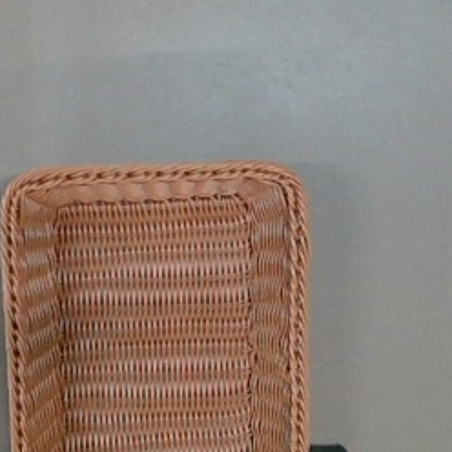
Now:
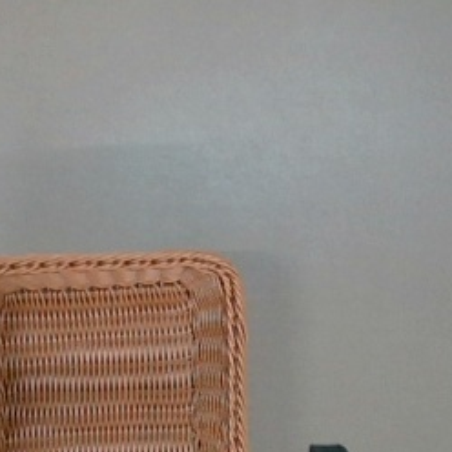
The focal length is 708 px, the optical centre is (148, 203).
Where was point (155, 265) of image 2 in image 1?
[216, 176]
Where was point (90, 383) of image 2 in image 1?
[145, 297]
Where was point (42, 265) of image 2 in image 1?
[99, 175]
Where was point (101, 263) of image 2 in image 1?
[160, 173]
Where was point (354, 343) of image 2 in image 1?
[415, 258]
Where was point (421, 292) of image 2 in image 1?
out of view
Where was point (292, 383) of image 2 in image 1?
[351, 298]
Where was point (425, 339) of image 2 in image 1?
out of view
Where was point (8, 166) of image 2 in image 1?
[59, 75]
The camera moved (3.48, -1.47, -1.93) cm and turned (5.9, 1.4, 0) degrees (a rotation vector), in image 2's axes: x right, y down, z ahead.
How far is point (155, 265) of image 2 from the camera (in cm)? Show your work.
Match in image 1: (216, 176)
Lens distortion: small
Without the rotation = (216, 176) rotated by (-5.9, -1.4, 0) degrees = (199, 249)
Parallax in x = 199 - 155 = 44 px
Pixels from centre = 199 - 148 = 51 px
Depth = (focal length * move right - pixels from centre * move ahead) / parallax = (708 * 3.48 - 51 * (-1.93)) / 44 = (2463.84 - (-98.43)) / 44 = 2562.27 / 44 = 58.2 cm
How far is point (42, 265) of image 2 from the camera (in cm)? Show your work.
Match in image 1: (99, 175)
Lens distortion: small
Without the rotation = (99, 175) rotated by (-5.9, -1.4, 0) degrees = (81, 248)
Parallax in x = 81 - 42 = 39 px
Pixels from centre = 81 - 148 = -67 px
Depth = (focal length * move right - pixels from centre * move ahead) / parallax = (708 * 3.48 - (-67) * (-1.93)) / 39 = (2463.84 - 129.31) / 39 = 2334.53 / 39 = 59.9 cm
